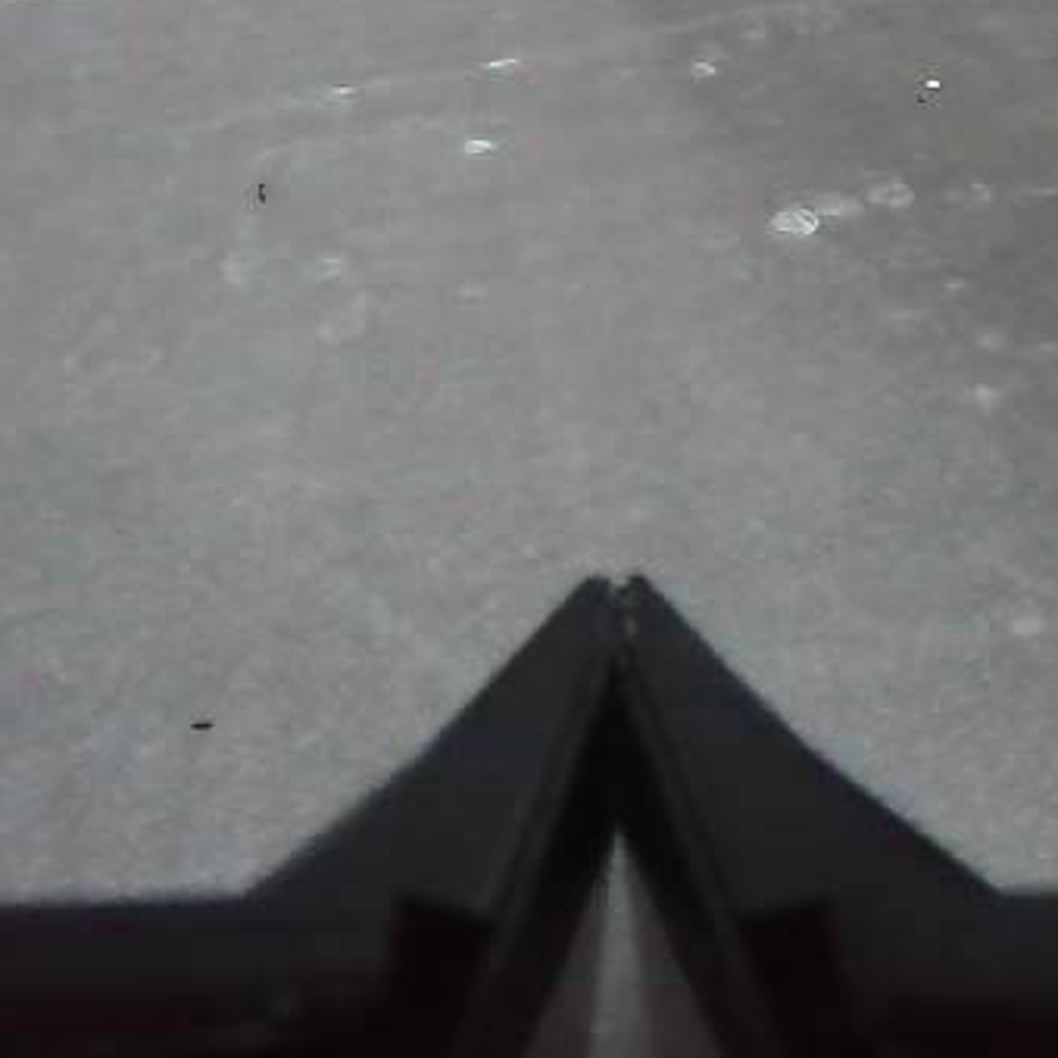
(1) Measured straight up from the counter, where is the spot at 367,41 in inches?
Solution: ~0.0 inches
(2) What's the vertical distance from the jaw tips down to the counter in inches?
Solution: ~4.7 inches
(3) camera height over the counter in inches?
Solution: ~8.4 inches
